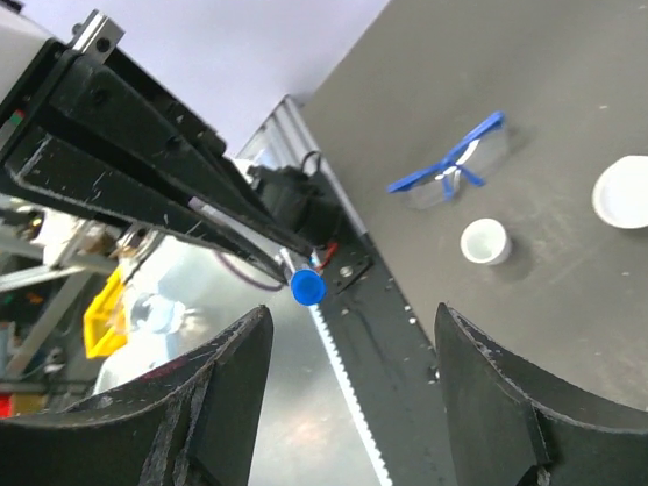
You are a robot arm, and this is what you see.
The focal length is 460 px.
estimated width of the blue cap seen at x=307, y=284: 1.3 cm
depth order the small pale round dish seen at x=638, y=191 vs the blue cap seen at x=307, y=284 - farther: the small pale round dish
